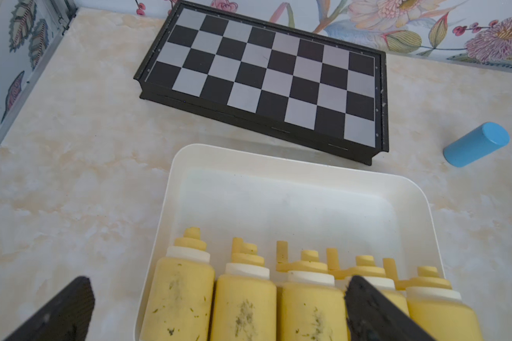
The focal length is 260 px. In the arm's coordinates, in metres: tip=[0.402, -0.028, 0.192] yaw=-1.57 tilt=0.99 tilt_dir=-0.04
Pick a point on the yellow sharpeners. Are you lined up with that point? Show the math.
Yellow sharpeners: pixel (178, 303)
Spot straight below the gripper: (212, 298)
Error right in the image ≈ -0.023 m
Error up in the image ≈ -0.003 m
Image right, in the arm's axes = (cos(yaw), sin(yaw)) = (cos(-1.57), sin(-1.57)) = (0.001, -1.000)
Image up, in the arm's axes = (-sin(yaw), cos(yaw)) = (1.000, 0.001)
Move = error right × image right + error up × image up = -0.023 × (0.001, -1.000) + (-0.003) × (1.000, 0.001) = (-0.003, 0.023) m
Target = tip + move = (0.402, -0.028) + (-0.003, 0.023) = (0.399, -0.005) m
Length of the move = √((-0.003)² + 0.023²) = 0.023 m
Lined up (within 0.02 m)? 0.023 ≥ 0.02, so no
